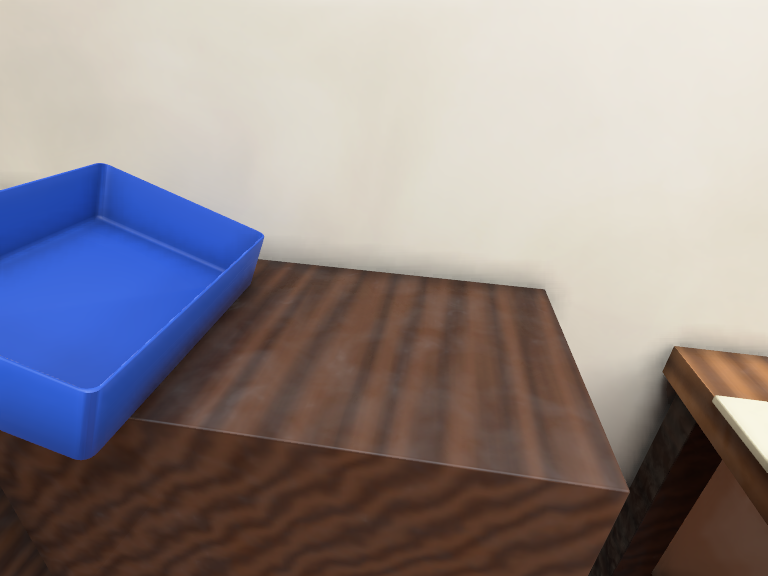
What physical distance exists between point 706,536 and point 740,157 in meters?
0.72

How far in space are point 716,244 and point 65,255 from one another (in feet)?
2.61

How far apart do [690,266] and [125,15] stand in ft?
2.59

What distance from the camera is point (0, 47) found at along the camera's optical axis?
556 millimetres

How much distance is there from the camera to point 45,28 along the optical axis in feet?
1.76

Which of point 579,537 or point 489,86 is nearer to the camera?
point 579,537

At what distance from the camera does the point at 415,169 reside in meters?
0.56

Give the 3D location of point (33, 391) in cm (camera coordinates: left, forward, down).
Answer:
(23.5, 28.4, 6.9)

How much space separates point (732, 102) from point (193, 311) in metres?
0.62

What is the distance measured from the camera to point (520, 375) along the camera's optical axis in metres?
0.44

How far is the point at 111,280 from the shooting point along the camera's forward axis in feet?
1.56

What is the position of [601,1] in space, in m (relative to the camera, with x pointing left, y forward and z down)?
(-0.230, 0.448, -0.303)

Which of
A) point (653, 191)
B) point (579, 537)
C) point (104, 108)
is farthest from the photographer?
point (104, 108)

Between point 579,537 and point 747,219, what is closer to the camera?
point 579,537

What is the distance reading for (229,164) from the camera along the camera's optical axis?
0.59 metres

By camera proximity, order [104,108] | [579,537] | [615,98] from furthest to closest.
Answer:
[104,108], [615,98], [579,537]

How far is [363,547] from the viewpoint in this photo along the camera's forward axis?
40.2cm

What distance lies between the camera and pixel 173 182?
61.2 centimetres

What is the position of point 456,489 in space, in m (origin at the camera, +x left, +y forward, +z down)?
(-0.059, 0.347, 0.165)

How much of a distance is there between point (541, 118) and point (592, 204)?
0.428 feet

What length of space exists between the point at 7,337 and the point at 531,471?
459 millimetres

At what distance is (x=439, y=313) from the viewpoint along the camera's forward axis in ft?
1.76
